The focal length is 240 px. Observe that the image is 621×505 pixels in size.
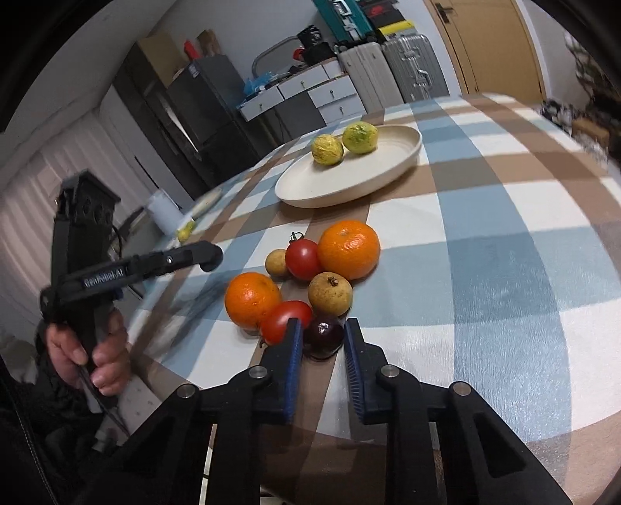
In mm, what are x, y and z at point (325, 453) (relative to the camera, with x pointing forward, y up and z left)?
(94, -93, -2)

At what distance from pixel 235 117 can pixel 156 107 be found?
1.171 meters

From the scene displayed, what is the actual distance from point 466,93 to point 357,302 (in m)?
2.435

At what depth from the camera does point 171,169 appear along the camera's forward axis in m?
2.434

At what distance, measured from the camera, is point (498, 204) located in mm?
147

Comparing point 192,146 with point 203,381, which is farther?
point 192,146

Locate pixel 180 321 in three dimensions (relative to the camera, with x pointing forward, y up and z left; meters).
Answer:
(0.242, -0.063, 0.167)

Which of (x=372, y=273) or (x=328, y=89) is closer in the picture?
(x=372, y=273)

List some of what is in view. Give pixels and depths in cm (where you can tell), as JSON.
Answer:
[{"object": "white roll", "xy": [165, 211], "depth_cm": 99.3}, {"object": "cream plate", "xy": [330, 182], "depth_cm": 29.2}, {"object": "tomato", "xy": [283, 320]}]

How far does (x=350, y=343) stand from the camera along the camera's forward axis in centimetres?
10.2

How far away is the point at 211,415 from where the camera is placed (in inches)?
2.51

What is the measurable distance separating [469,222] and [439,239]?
29 millimetres

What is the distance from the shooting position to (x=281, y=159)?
0.532 meters

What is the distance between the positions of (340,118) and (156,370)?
1.936m

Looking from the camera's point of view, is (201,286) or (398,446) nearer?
(398,446)

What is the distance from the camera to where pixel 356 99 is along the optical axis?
144.2 centimetres

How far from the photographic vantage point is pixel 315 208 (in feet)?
0.791

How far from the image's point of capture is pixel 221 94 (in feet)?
5.157
